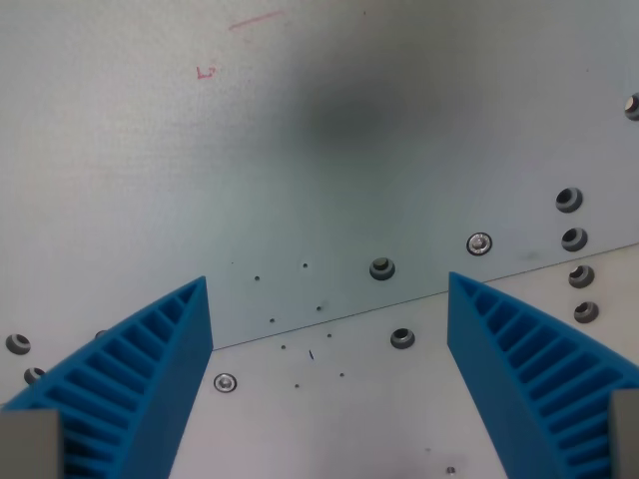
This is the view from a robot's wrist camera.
can see the bolted metal counter:
YES.
